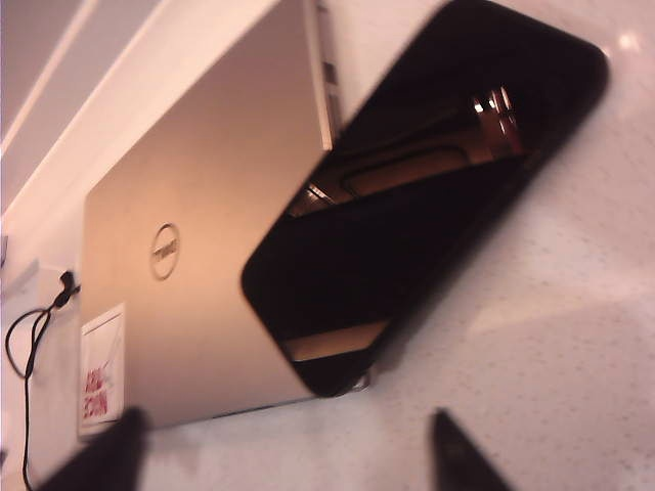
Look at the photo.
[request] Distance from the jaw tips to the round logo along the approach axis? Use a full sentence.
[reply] The fingertips would draw level with the round logo after a forward move of 8.1 inches.
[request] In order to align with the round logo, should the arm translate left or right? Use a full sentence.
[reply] For alignment with the round logo, the direction of travel is left.
